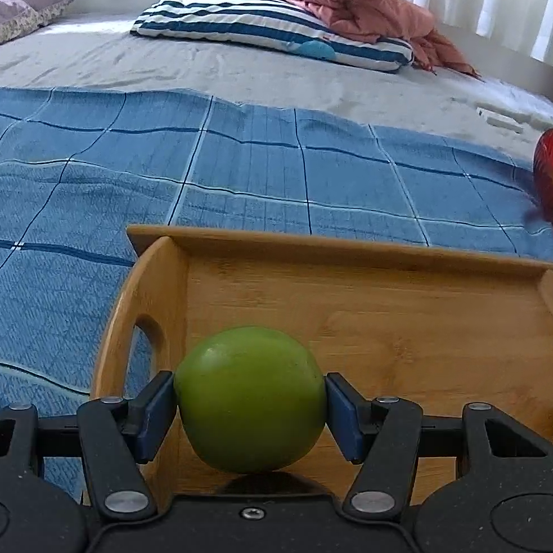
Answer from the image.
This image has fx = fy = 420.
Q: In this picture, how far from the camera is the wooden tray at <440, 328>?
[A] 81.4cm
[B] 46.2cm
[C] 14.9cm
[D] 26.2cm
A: D
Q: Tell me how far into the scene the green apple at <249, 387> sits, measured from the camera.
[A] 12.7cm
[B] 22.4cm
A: A
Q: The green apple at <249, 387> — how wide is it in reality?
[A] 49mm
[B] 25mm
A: A
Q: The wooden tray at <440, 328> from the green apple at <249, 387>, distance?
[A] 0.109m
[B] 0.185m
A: B
